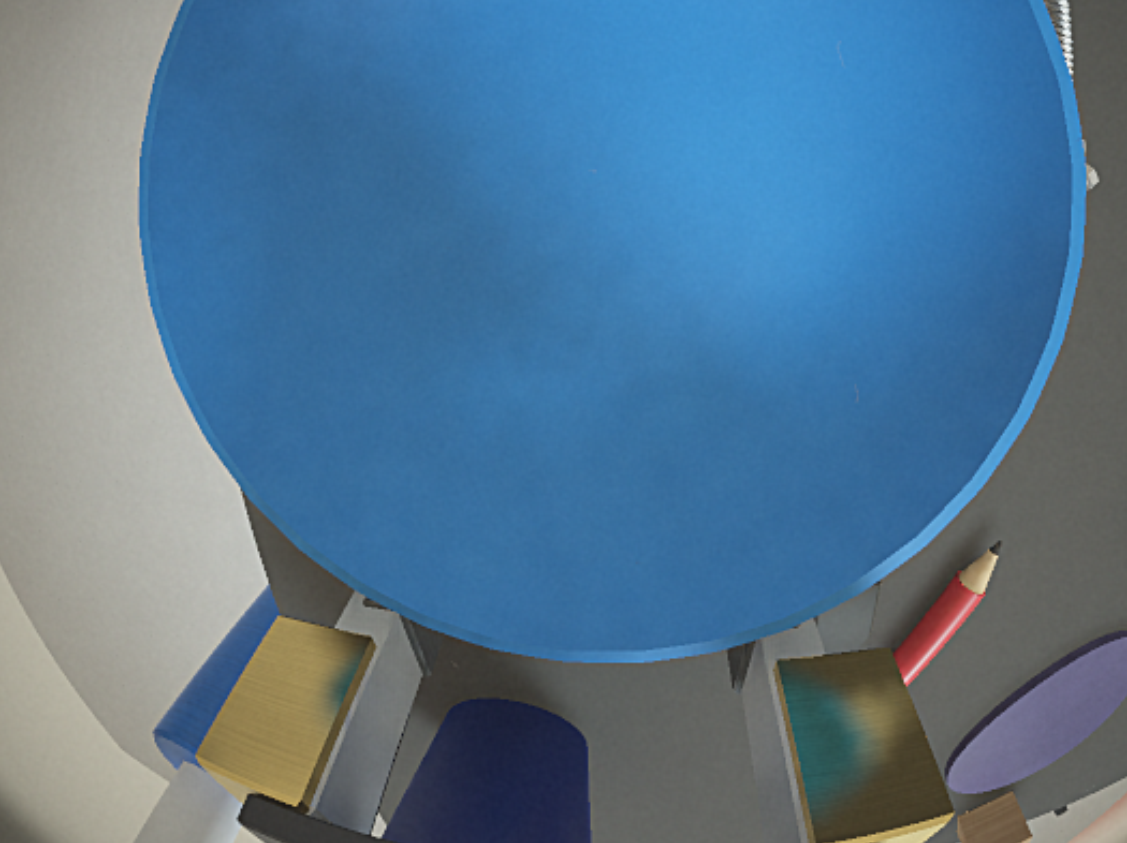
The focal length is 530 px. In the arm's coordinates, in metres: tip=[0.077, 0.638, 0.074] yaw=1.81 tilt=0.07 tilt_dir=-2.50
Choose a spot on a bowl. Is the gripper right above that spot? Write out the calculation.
Bowl: at (612, 232)
Going straight down, the gripper lands at: (584, 584)
Gap right in the image ≈ 0.006 m
Gap up in the image ≈ 0.076 m
Image right, in the arm's axes = (cos(yaw), sin(yaw)) = (cos(1.81), sin(1.81)) = (-0.237, 0.972)
Image up, in the arm's axes = (-sin(yaw), cos(yaw)) = (-0.972, -0.237)
Move = gap right * image right + gap up * image up = 0.006 * (-0.237, 0.972) + 0.076 * (-0.972, -0.237) = (-0.075, -0.012) m
Goal = tip + move = (0.077, 0.638) + (-0.075, -0.012) = (0.002, 0.626) m
Distance to move = sqrt((-0.075)^2 + (-0.012)^2) = 0.076 m
Lined up (within 0.02 m)? 0.076 >= 0.02, so no
